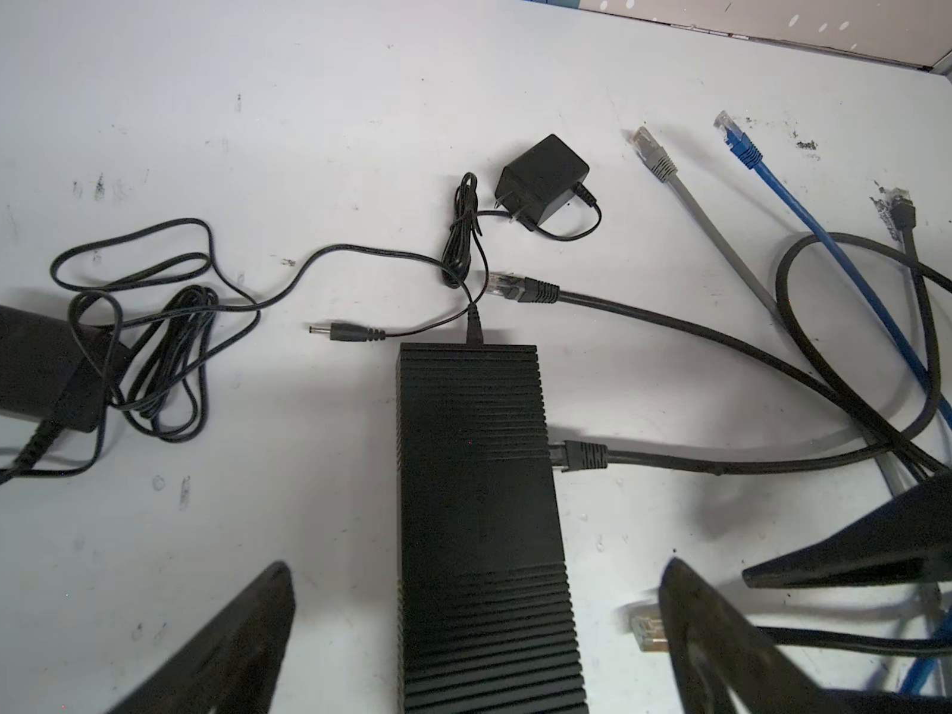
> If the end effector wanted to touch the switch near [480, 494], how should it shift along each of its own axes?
4 mm right / 35 mm down / 60 mm forward
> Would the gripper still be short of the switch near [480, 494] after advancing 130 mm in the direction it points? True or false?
false
